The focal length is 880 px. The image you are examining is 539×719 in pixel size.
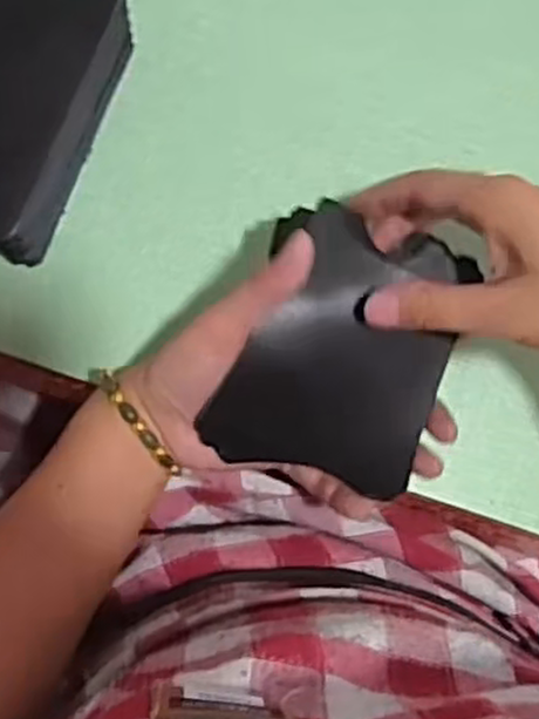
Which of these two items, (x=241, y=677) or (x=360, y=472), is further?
(x=360, y=472)

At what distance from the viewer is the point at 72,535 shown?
39.1 centimetres

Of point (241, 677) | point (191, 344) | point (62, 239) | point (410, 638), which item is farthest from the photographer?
point (62, 239)

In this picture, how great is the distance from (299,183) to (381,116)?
0.188 feet

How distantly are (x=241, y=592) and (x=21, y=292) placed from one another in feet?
0.61

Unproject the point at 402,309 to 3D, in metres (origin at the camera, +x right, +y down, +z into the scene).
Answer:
(0.056, -0.021, 0.380)

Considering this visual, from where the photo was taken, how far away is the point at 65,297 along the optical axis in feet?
1.49

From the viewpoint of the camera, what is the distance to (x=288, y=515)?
1.529 ft

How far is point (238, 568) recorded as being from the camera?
446mm

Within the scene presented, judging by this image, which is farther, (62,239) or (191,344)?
(62,239)

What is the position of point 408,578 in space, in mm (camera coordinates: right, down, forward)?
(73, 116, 456)

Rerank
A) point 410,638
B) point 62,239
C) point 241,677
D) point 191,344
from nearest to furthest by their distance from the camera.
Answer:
point 241,677, point 410,638, point 191,344, point 62,239

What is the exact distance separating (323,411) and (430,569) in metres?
0.11

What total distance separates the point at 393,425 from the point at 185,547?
0.416ft

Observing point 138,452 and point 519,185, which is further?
point 138,452

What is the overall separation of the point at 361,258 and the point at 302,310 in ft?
0.12

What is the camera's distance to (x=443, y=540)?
46.7 cm

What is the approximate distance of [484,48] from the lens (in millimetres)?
495

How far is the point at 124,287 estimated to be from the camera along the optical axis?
1.497 ft

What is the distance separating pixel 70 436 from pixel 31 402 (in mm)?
144

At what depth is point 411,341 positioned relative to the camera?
1.321ft

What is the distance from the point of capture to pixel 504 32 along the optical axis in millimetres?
496

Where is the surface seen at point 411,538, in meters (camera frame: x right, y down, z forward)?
(0.076, 0.095, 0.462)
